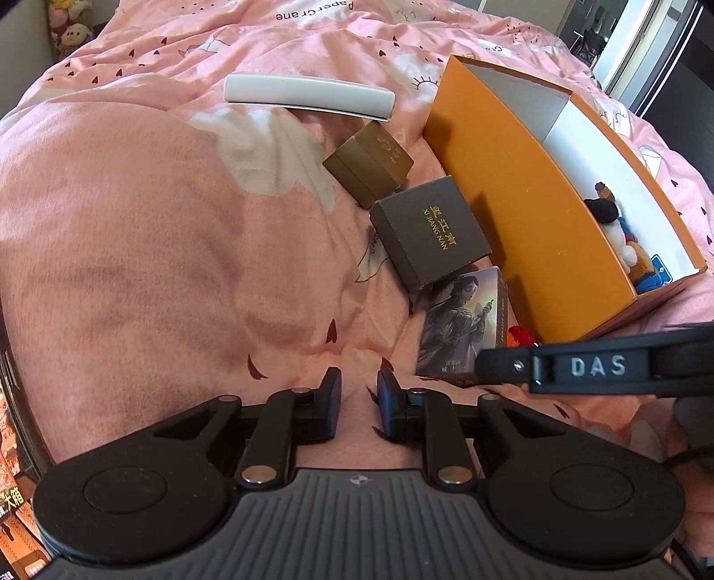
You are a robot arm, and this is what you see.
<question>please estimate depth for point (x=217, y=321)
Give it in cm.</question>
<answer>12.9 cm.</answer>
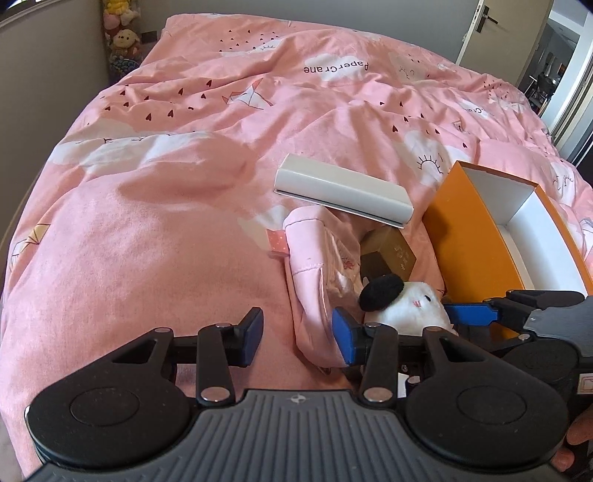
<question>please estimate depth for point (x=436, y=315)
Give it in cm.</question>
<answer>18.1 cm.</answer>
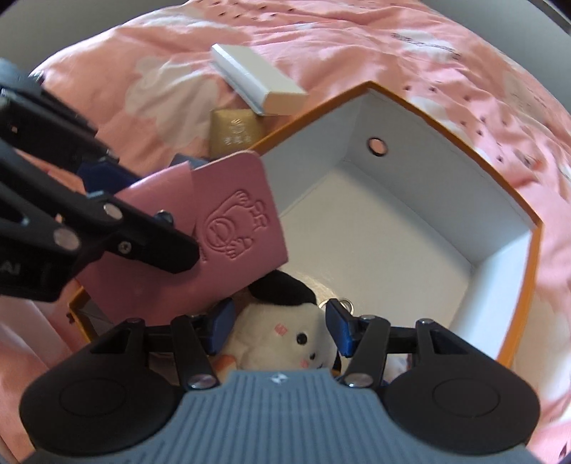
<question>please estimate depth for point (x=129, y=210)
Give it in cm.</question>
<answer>8.2 cm.</answer>
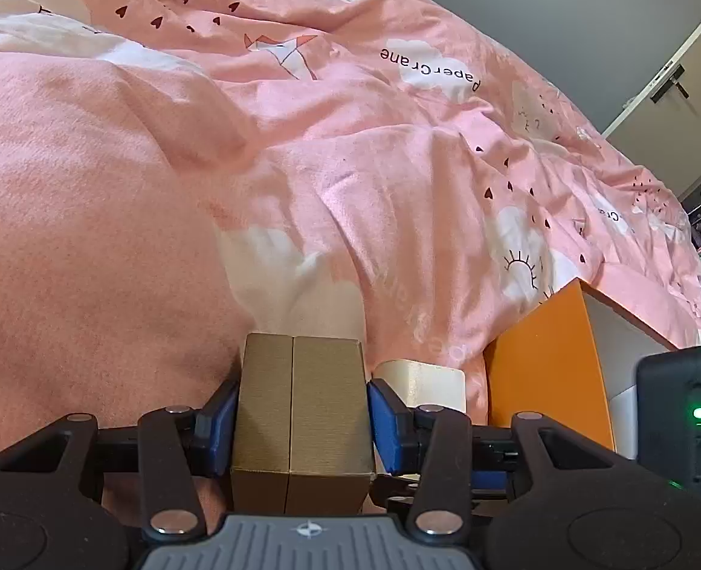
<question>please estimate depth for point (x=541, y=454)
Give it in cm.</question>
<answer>7.9 cm.</answer>
